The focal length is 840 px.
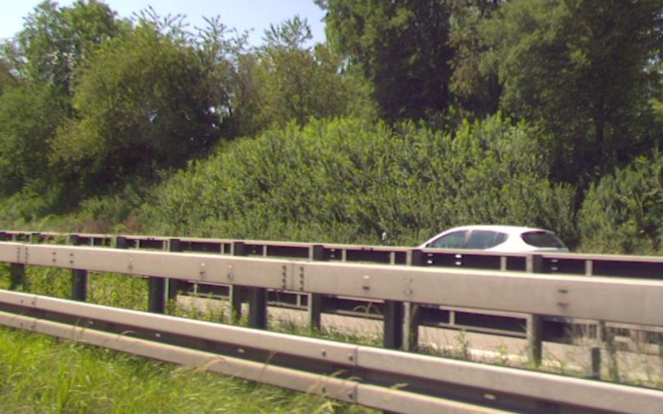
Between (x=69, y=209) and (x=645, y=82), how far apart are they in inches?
1831

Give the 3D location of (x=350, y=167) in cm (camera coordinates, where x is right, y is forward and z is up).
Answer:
(97, 4016, 183)

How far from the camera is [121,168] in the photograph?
65657 millimetres

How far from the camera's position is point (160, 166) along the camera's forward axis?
2593 inches

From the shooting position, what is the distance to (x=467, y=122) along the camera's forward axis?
1558 inches

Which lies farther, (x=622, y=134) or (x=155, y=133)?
(x=155, y=133)

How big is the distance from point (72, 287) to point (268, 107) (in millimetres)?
52577

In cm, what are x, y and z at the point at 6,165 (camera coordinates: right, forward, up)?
(-2500, 6920, 320)

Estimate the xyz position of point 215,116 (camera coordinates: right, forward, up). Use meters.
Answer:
(-7.81, 59.24, 6.07)

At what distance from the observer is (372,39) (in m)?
39.2

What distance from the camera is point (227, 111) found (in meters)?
62.3

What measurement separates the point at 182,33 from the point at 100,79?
9.90m

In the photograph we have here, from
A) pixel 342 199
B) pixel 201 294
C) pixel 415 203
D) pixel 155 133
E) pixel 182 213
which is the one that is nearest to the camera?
pixel 201 294

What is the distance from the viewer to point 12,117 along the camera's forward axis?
68692mm

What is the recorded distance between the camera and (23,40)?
6788 centimetres

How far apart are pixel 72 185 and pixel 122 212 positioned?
59.6ft

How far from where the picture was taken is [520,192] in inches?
1208

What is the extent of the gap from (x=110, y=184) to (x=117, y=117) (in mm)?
10181

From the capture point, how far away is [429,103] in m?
40.8

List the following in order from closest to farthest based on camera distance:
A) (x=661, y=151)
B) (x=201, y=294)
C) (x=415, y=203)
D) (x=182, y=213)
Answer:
(x=201, y=294)
(x=661, y=151)
(x=415, y=203)
(x=182, y=213)

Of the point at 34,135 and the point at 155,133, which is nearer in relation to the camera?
the point at 155,133

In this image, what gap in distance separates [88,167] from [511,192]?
43.3 meters

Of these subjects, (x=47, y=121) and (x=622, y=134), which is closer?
(x=622, y=134)
